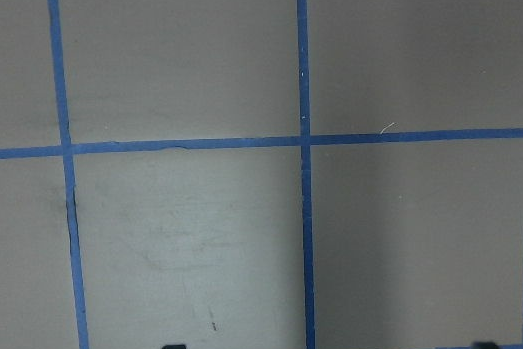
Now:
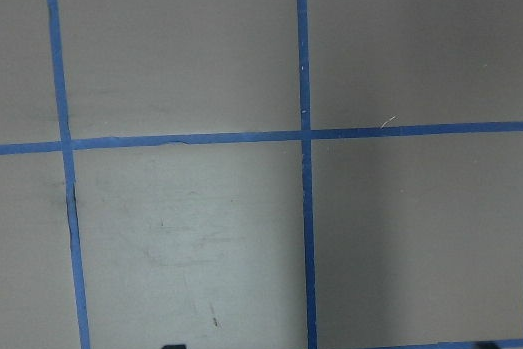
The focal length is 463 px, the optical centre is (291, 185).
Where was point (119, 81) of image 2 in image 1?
[119, 86]
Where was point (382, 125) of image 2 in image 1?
[381, 131]
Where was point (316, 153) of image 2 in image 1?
[315, 159]
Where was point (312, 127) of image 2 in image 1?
[311, 133]
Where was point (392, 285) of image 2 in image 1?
[390, 290]
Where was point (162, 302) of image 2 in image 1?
[161, 306]
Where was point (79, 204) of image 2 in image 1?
[79, 208]
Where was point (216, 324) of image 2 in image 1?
[215, 329]
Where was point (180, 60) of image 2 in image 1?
[180, 66]
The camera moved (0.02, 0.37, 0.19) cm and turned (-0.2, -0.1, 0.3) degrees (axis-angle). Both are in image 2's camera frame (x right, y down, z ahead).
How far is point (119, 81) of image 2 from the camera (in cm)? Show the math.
In image 1: (119, 86)
Lens distortion: small
Without the rotation = (119, 86) rotated by (0.2, 0.1, -0.3) degrees = (119, 85)
Disparity in y = 85 - 81 = 4 px, too small to triangulate
Estimated depth ~ 46.0 cm
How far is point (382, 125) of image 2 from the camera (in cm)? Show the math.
In image 1: (381, 131)
Lens distortion: small
Without the rotation = (381, 131) rotated by (0.2, 0.1, -0.3) degrees = (382, 129)
Disparity in y = 129 - 125 = 4 px, too small to triangulate
Estimated depth ~ 47.8 cm
